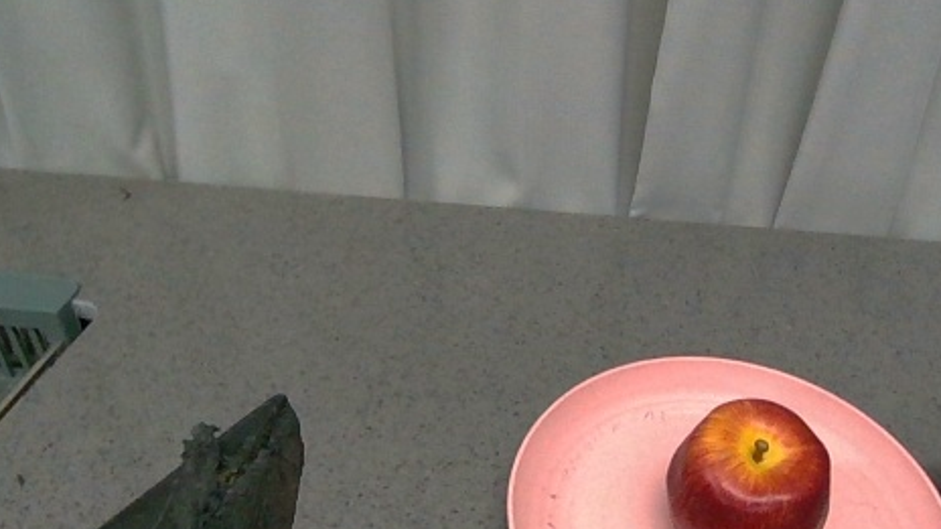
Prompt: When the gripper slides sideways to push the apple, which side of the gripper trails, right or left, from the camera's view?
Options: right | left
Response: left

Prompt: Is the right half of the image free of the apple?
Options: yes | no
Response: no

